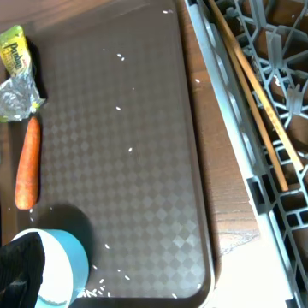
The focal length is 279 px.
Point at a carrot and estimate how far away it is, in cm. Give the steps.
Pixel: (27, 162)
Edges: (26, 210), (30, 118)
Size in the image = √((30 − 26)² + (210 − 118)²) = 92 px
True size ≈ 13.6 cm
Distance from the camera = focal length × true size ÷ size in the image = 279 × 13.6 ÷ 92 = 41.2 cm
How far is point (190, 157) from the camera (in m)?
0.339
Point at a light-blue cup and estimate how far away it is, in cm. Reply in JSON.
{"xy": [58, 265], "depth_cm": 37.2}
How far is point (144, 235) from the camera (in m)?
0.356
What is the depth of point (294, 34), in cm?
29.1
